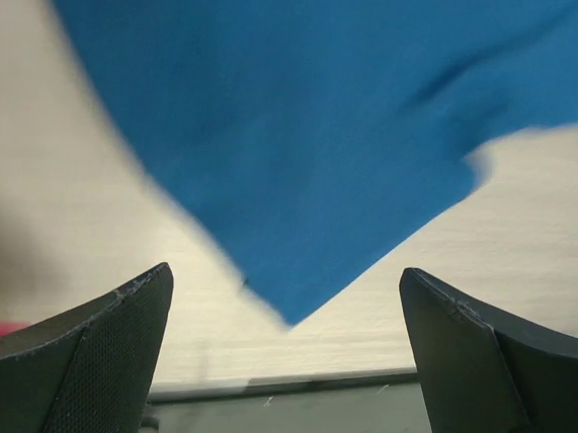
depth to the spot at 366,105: 23.8 centimetres.
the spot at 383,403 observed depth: 35.5 centimetres.
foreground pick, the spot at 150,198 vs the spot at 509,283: The spot at 150,198.
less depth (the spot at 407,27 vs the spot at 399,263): The spot at 407,27.
